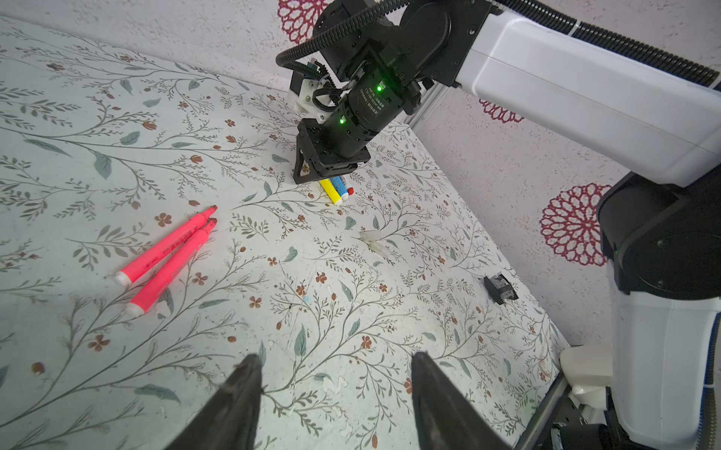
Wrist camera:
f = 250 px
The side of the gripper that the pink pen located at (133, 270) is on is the left.
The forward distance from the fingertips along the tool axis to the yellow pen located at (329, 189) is 345 millimetres.
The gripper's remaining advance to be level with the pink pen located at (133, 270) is 132 millimetres.
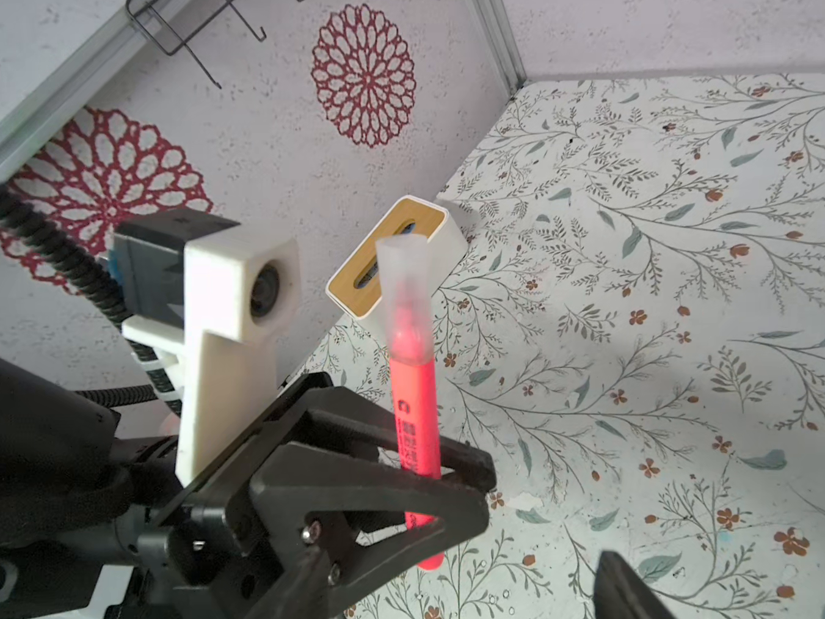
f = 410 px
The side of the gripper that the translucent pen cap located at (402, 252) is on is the left.
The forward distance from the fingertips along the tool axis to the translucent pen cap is 52 millimetres.
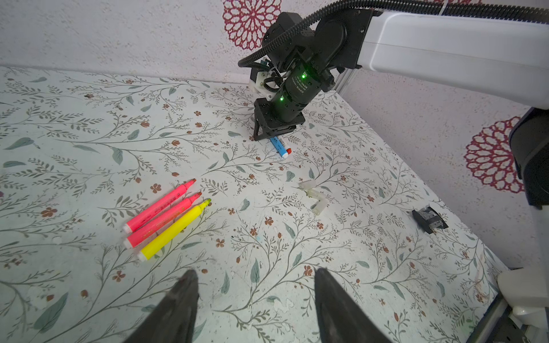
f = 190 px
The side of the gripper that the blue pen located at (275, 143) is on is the right.
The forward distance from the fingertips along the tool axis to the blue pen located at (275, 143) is 382 millimetres.
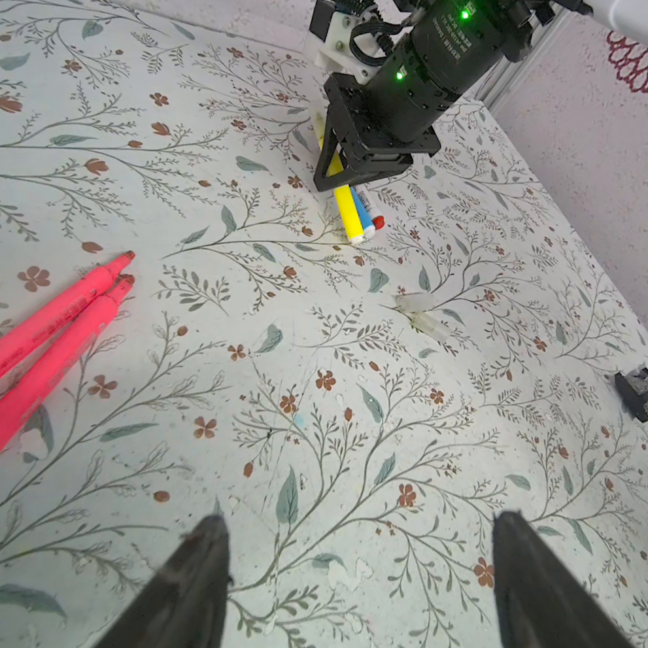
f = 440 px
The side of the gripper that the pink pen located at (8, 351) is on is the left.
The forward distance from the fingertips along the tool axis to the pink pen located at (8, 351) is 137 millimetres.
